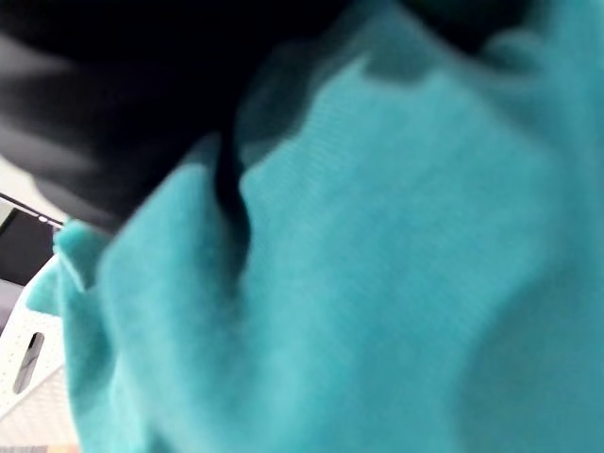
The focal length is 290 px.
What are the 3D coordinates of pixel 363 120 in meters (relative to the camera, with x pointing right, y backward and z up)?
(0.015, -0.063, 0.026)

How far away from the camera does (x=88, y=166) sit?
7.9 centimetres

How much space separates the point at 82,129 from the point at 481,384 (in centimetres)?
10.5

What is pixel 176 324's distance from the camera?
7.3 centimetres

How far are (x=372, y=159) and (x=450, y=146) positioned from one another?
16mm

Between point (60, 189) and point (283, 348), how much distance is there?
0.08m

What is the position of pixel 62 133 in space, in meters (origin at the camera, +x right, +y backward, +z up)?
(-0.056, -0.071, 0.026)

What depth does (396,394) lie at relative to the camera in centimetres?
6.0

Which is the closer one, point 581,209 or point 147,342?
point 581,209

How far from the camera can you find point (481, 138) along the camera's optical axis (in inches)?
2.38

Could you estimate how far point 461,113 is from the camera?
0.200ft

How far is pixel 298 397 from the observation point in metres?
0.06

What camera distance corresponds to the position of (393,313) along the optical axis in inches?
2.47

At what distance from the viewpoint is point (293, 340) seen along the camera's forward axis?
2.54 inches

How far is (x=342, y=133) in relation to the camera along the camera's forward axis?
0.211 ft

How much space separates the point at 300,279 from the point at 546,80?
0.217 feet

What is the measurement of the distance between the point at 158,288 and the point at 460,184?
74 mm

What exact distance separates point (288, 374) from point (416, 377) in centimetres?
2.6

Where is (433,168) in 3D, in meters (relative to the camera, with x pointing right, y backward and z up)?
(0.029, -0.062, 0.016)
